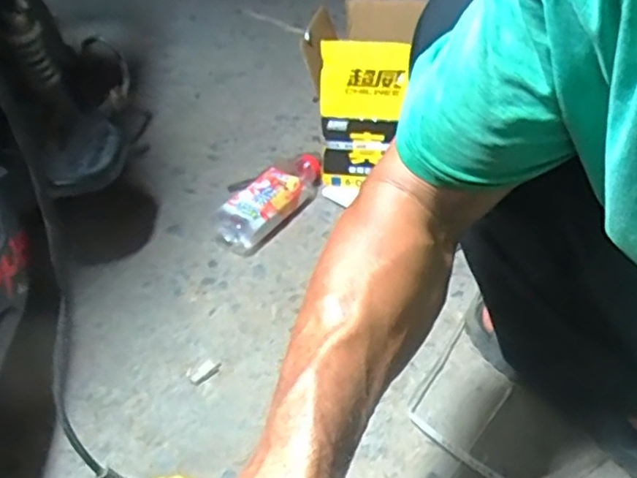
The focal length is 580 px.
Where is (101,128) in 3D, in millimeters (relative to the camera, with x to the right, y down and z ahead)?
(-281, -143, 744)

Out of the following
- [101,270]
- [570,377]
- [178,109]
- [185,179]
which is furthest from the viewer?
[178,109]

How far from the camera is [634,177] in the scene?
0.27 m

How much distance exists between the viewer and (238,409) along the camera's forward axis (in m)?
0.61

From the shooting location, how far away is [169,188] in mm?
914

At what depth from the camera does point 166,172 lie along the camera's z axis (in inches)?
37.49

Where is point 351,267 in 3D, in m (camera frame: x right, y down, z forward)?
(0.020, 0.017, 0.350)

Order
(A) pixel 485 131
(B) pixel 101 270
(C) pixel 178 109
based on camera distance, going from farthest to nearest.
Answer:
(C) pixel 178 109
(B) pixel 101 270
(A) pixel 485 131

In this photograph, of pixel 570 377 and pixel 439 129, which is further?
pixel 570 377

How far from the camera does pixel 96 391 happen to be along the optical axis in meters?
0.64

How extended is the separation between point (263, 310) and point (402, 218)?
39.7 centimetres

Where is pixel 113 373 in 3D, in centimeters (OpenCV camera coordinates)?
(-23.3, 15.2, 65.3)

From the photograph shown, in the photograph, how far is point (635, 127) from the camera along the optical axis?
0.25m

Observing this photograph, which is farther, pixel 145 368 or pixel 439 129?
pixel 145 368

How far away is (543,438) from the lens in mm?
571

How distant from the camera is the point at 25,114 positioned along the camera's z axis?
0.69 m

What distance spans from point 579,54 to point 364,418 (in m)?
0.21

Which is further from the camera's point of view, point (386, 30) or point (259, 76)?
point (259, 76)

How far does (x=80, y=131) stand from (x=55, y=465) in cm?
38.0

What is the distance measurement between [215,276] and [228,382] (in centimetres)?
17.2

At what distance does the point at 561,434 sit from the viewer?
1.879 feet

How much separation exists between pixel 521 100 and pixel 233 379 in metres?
0.46

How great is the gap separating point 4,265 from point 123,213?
38.2 centimetres
